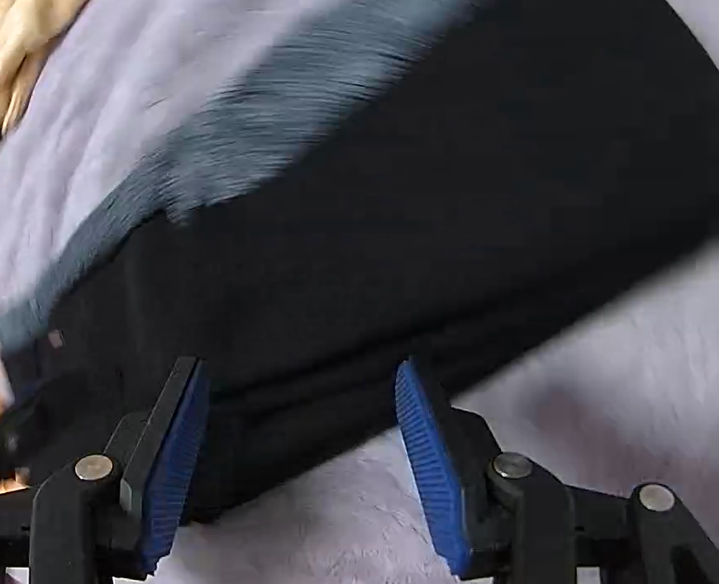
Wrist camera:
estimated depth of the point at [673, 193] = 13.7 centimetres.
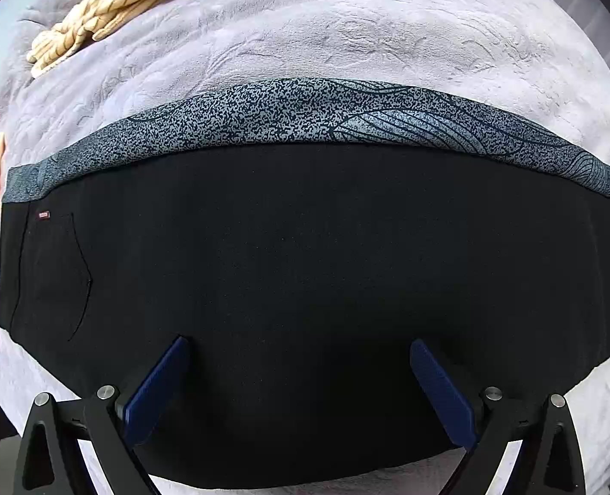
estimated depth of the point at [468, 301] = 11.2 centimetres.
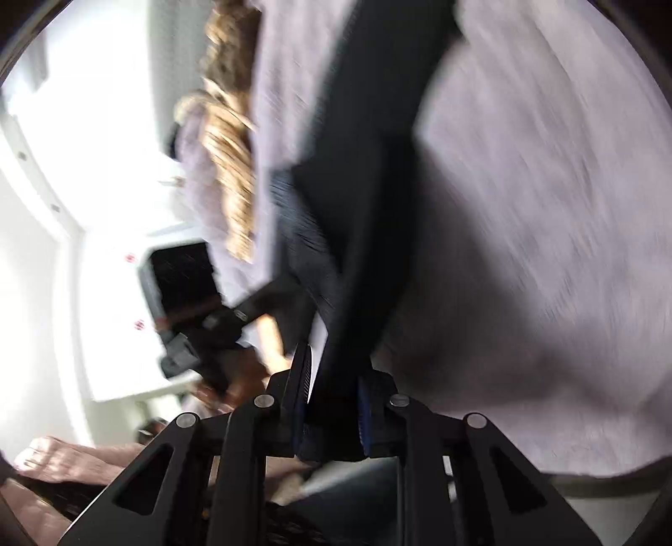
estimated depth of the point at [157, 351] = 197.2 centimetres.
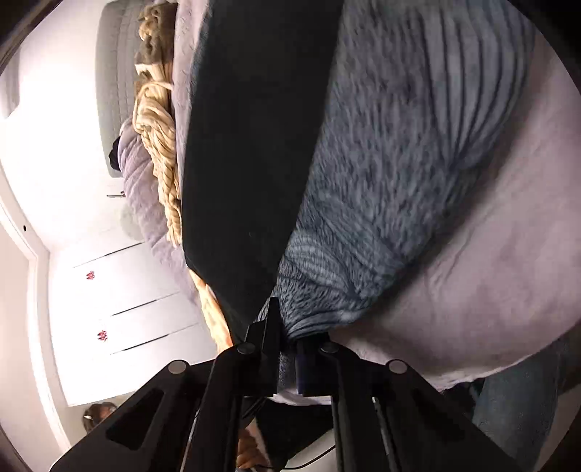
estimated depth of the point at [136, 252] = 206.9 centimetres.
